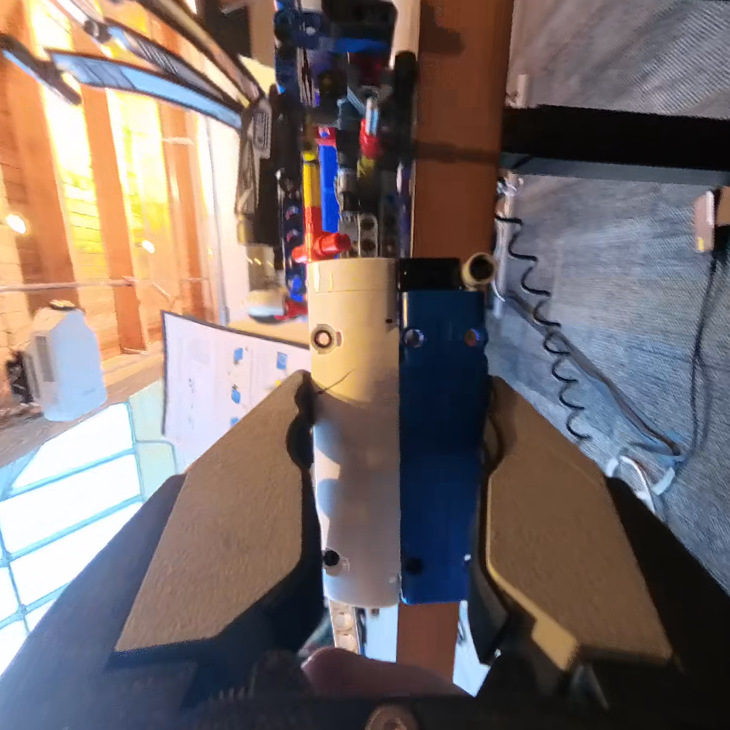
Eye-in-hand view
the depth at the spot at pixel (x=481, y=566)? 67mm or so.
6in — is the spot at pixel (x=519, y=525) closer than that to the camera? yes
